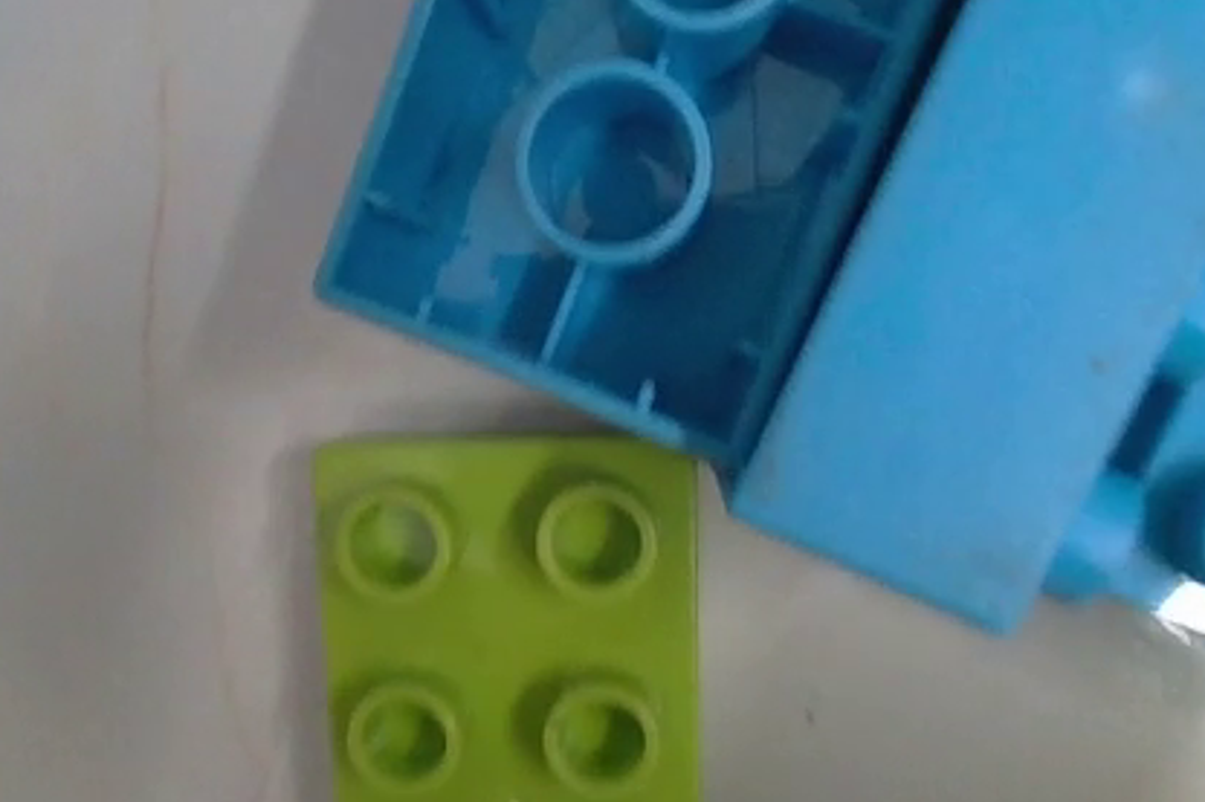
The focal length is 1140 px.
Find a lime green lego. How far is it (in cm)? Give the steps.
Position in the image: (505, 574)
Edges: (336, 795), (695, 790)
Apparent size = √((695 - 336)² + (795 - 790)²) = 359 px
Physical size ≈ 3.1 cm
Distance from the camera = focal length · physical size / apparent size = 1140 · 3.1 / 359 = 9.8 cm
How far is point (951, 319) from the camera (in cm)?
6.7
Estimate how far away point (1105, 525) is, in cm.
7.1
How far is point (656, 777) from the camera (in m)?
0.10
